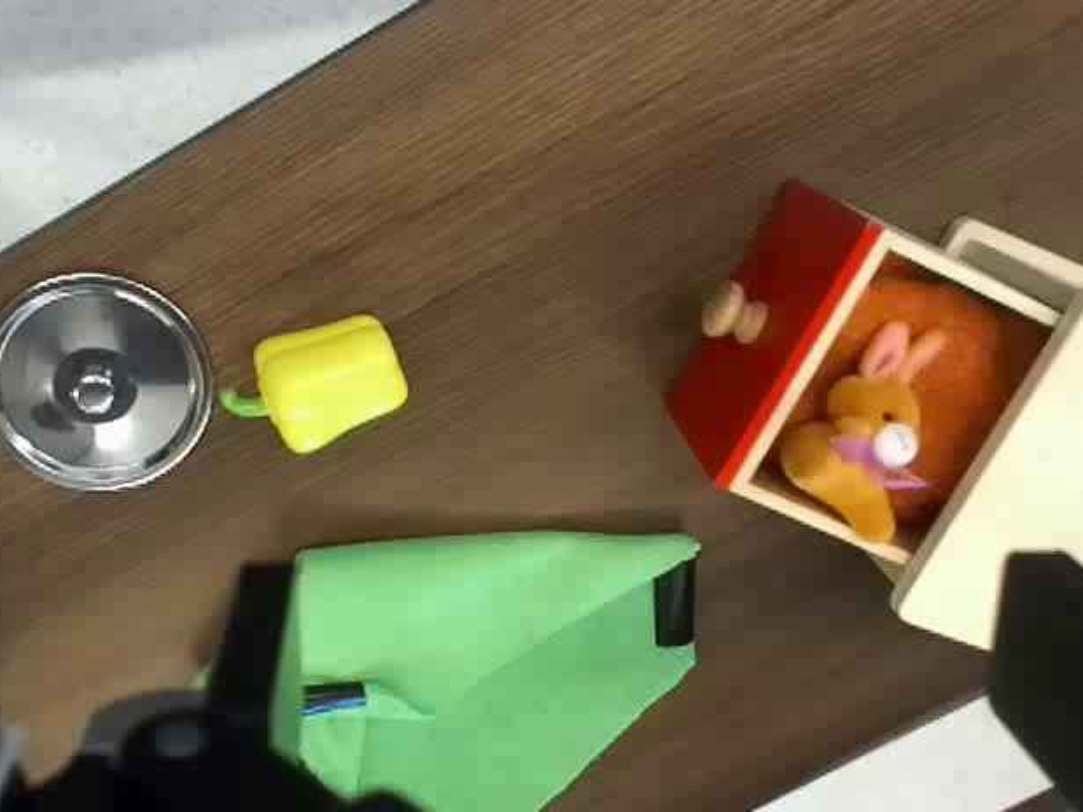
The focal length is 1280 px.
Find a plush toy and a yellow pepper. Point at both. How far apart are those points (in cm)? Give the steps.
Plush toy: pixel (865, 434), depth ~ 45.3 cm
Yellow pepper: pixel (331, 384), depth ~ 54.6 cm
Difference in the image plane ~ 19.7 cm
Depth difference = 54.6 - 45.3 = 9.3 cm
Straight-line distance = sqrt(difference in the image plane**2 + depth difference**2) = sqrt(19.7**2 + 9.3**2) = 21.8 cm
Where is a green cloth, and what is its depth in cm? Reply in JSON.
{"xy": [489, 655], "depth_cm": 60.9}
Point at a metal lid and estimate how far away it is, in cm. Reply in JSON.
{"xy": [95, 384], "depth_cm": 55.9}
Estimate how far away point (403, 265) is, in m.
0.55
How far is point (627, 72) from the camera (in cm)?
52.6
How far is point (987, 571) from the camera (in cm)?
47.5
